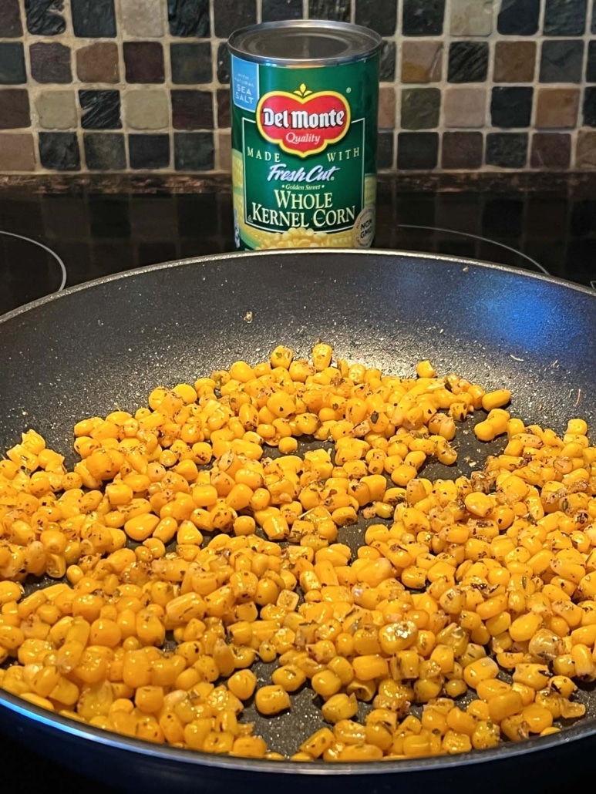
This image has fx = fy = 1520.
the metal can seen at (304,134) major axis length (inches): 4
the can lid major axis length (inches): 3
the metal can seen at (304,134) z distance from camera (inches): 28
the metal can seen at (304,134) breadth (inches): 3
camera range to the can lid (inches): 30
